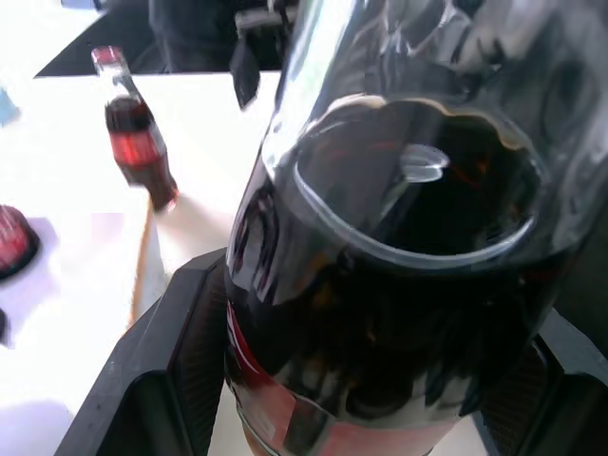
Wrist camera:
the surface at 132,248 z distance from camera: 28 cm
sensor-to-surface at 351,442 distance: 6 cm
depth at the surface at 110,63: 35 cm
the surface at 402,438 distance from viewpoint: 6 cm
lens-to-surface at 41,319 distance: 26 cm
